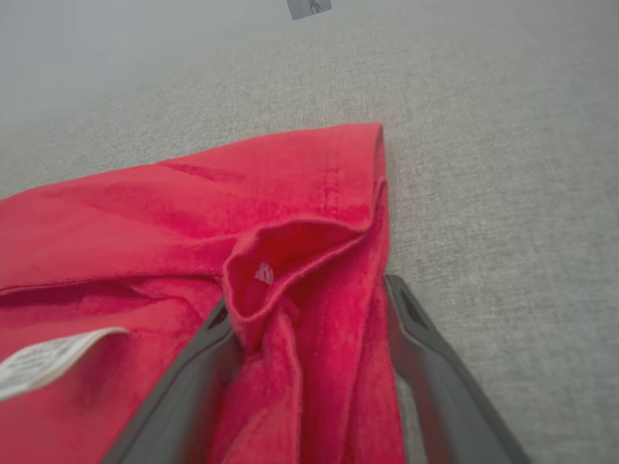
Query: Find the depth of point (443,120). [mm]
Result: 128
Query: distance from camera to point (111,142)? [mm]
Result: 213
Query: For point (347,396) and point (280,84), whose distance to the camera is larger?
Result: point (280,84)
